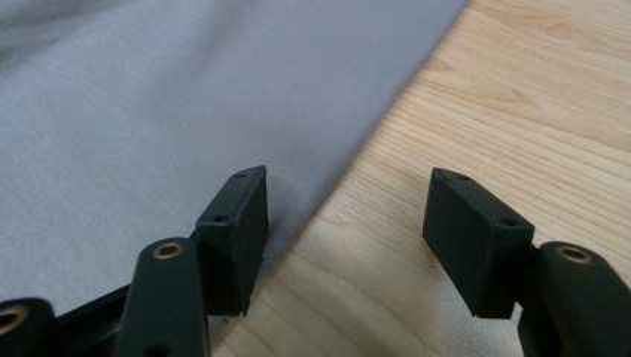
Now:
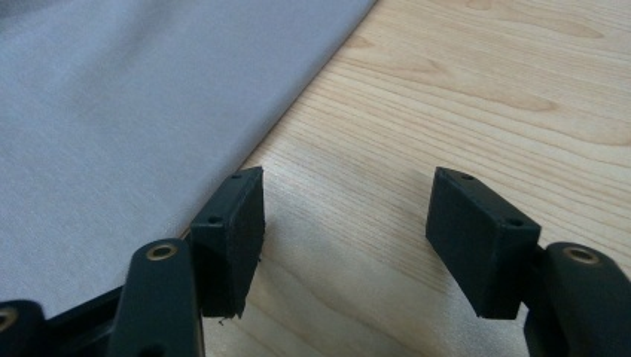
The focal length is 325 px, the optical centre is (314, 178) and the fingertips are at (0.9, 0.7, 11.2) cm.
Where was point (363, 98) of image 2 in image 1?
[449, 125]
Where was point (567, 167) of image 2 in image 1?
out of view
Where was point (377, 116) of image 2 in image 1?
[464, 146]
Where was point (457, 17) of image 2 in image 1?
[538, 44]
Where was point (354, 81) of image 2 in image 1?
[438, 106]
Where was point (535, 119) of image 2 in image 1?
[629, 161]
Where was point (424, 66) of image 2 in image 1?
[509, 95]
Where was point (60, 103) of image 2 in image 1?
[136, 109]
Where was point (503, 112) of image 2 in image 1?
[597, 150]
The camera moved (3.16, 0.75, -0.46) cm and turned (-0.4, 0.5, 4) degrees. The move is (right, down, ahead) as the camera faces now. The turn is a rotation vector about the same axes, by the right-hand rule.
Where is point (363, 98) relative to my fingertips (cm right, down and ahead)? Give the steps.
In image 1: (449, 125)
Lens distortion: small
Corrected for the turn = (449, 125) rotated by (0.4, -0.5, -4) degrees = (442, 114)
Shift in x = 442 − 363 = 79 px
Pixels from centre = 442 − 314 = 128 px
Depth = (focal length × move right − pixels from centre × move ahead) / shift = (325 × 3.16 − 128 × (-0.46)) / 79 = (1027 − (-58.88)) / 79 = 1085.88 / 79 = 13.7 cm
Right of the camera = (x − centre x) × depth / focal length = (363 − 314) × 13.7 / 325 = 2.1 cm
Down from the camera = (y − centre y) × depth / focal length = (98 − 178) × 13.7 / 325 = -3.4 cm
Offset = (right, down, depth) − fingertips = (2.1, -3.4, 13.7) − (0.9, 0.7, 11.2) = (1.2, -4.1, 2.5) cm
Between the fingers? no
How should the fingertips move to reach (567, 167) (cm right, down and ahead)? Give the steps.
In image 1: out of view, so can't triangulate
Estimated depth ≈ 11.9 cm
Right of the camera = (x − centre x) × depth / focal length = (567 − 314) × 11.9 / 325 = 9.3 cm
Down from the camera = (y − centre y) × depth / focal length = (167 − 178) × 11.9 / 325 = -0.4 cm
Offset = (right, down, depth) − fingertips = (9.3, -0.4, 11.9) − (0.9, 0.7, 11.2) = (8.4, -1.1, 0.7) cm
Between the fingers? no
